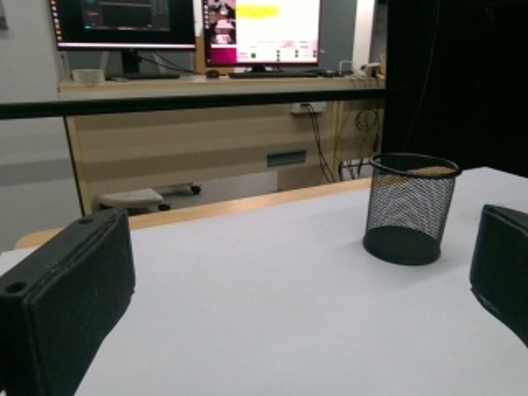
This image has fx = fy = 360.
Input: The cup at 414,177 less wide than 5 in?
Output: Yes.
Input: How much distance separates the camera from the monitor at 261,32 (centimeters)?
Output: The depth is 178.6 cm.
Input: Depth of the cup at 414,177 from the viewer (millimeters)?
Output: Estimated at 334 mm.
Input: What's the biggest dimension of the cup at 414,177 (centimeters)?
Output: My estimate is 12.5 cm.
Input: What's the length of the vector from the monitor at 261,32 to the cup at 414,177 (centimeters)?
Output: ~167.0 cm
